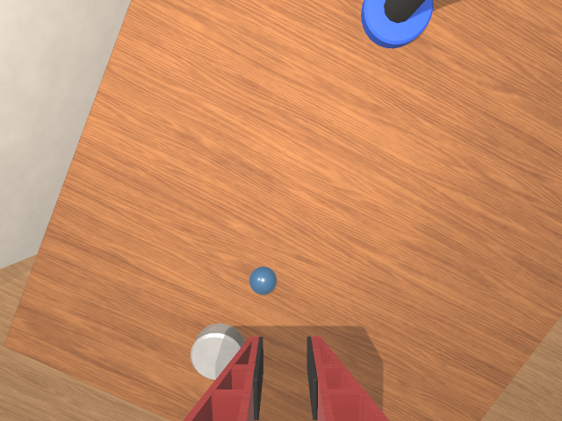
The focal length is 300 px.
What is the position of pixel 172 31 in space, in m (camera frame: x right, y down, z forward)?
(-0.152, -0.252, 0.426)

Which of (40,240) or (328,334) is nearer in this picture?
(328,334)

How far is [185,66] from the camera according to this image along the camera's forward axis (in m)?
0.434

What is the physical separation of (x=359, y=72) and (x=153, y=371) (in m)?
0.591

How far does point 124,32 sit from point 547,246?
705 millimetres

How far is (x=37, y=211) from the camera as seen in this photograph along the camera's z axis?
2.350 feet

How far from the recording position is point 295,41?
16.69 inches

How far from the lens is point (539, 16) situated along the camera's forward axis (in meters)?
0.410

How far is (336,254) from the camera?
48.1 centimetres

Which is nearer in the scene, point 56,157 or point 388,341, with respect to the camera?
point 388,341

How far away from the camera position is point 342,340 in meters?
0.510

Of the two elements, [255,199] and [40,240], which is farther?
[40,240]

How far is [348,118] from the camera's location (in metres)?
0.442

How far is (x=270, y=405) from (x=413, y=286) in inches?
12.78

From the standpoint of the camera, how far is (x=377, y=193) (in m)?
0.461

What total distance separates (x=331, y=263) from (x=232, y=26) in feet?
1.236

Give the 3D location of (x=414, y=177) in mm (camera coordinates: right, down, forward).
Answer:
(199, -49, 455)
